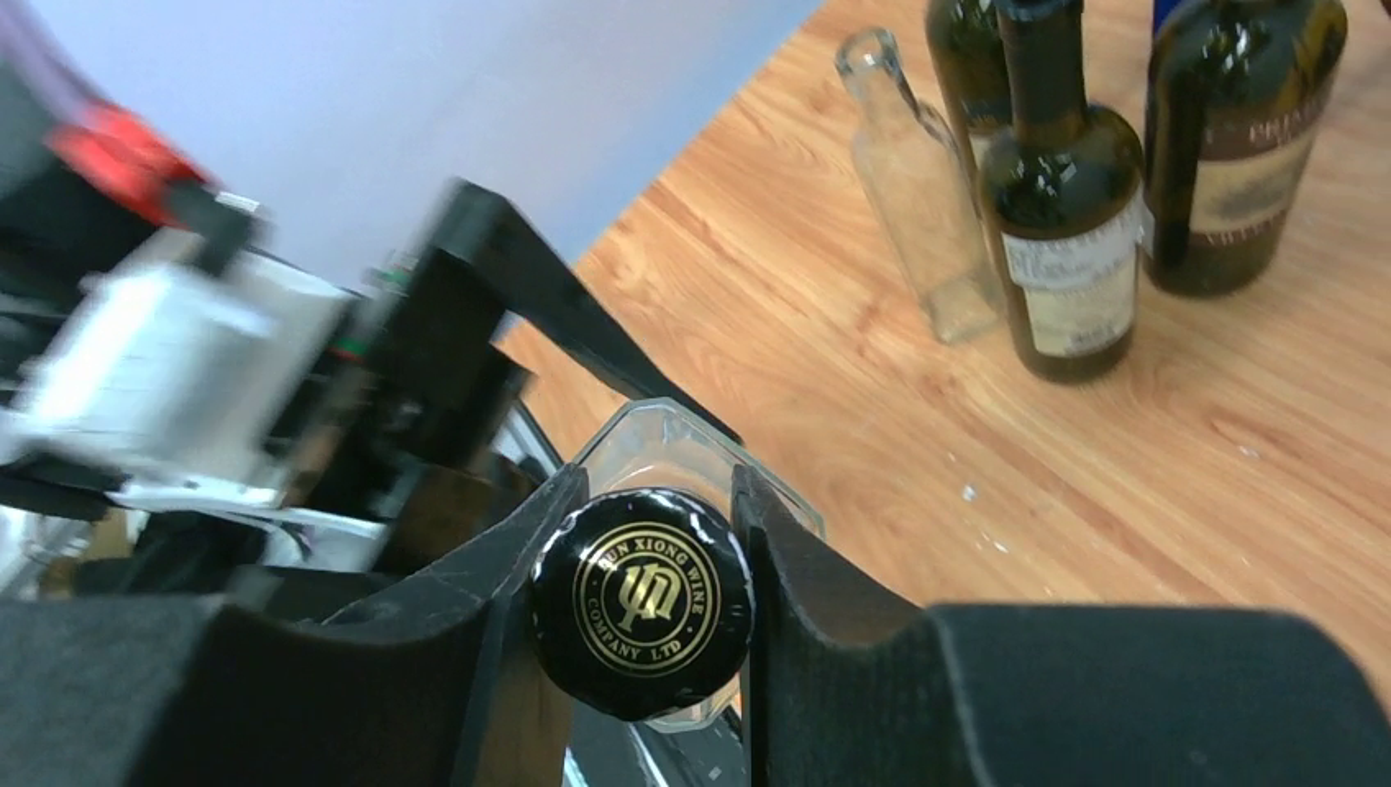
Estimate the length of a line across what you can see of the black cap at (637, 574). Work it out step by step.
Real span ~ 3.0 cm
Endpoints: (627, 489), (654, 718)
Span in pixels = sqrt((654 - 627)**2 + (718 - 489)**2) = 231 px
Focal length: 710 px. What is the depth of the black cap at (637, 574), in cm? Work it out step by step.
Depth = focal length * real span / span in pixels = 710 * 3.0 / 231 = 9.2 cm
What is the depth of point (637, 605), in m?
0.092
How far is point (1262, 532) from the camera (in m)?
0.398
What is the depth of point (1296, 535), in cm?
39.0
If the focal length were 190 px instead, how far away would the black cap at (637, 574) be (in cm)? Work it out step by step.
Depth = focal length * real span / span in pixels = 190 * 3.0 / 231 = 2.5 cm
